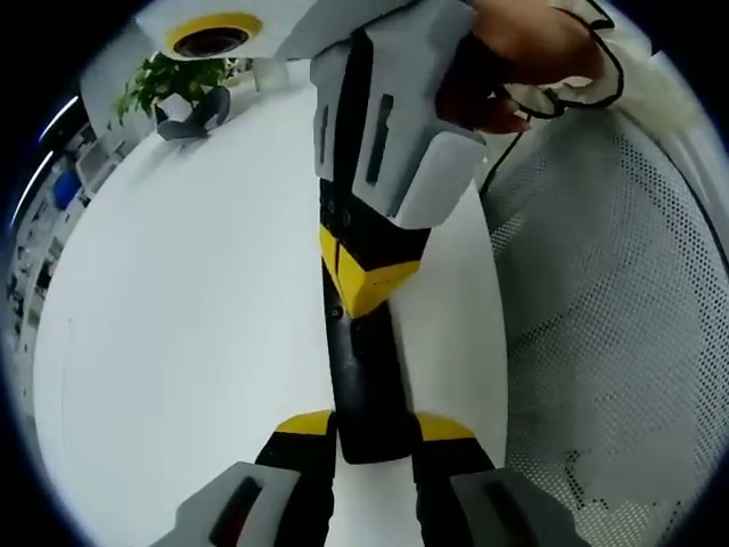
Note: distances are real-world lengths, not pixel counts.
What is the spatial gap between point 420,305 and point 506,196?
0.434 feet

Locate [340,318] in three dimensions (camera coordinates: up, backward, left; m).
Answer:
(-0.015, -0.135, 0.020)

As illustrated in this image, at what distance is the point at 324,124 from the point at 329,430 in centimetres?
12.5

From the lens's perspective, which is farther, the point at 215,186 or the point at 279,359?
the point at 215,186

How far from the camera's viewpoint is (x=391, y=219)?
2.64 inches

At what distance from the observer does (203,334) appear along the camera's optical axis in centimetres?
14.1

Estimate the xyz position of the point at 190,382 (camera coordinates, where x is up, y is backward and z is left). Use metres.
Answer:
(-0.065, -0.125, 0.132)

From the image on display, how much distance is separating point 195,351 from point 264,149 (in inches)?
9.80

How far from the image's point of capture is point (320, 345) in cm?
14.1

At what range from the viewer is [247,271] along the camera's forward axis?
164 millimetres

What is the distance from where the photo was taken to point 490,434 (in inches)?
4.34

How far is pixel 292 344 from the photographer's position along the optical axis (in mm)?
140

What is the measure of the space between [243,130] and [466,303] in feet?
1.352

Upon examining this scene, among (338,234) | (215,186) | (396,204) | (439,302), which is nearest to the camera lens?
(396,204)

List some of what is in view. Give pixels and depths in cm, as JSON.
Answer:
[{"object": "remote", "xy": [366, 377], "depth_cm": 12.2}]

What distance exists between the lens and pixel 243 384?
128mm

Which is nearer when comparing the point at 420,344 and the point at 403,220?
the point at 403,220

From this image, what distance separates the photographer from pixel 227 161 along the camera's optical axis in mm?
240
